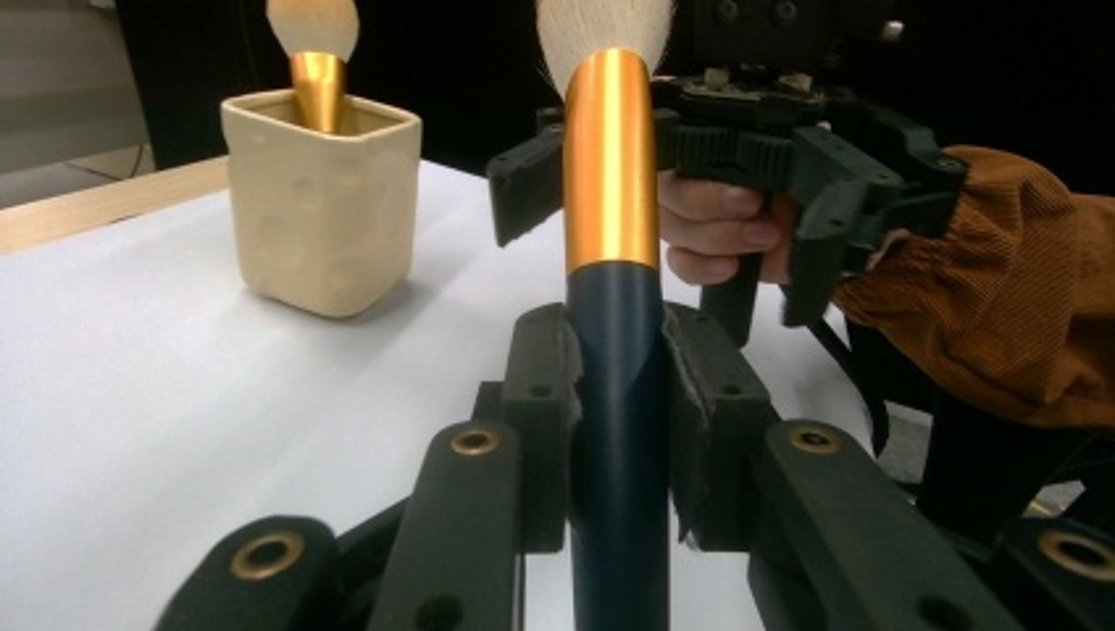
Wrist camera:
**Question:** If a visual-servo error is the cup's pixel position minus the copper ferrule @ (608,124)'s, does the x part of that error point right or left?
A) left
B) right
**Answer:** A

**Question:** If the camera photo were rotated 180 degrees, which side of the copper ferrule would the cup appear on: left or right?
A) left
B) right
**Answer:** B

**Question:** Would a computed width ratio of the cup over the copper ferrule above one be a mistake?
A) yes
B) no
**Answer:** B

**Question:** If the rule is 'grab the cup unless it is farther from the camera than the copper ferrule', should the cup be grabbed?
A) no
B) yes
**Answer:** A

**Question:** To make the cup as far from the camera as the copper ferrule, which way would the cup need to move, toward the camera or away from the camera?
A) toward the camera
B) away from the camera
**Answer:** A

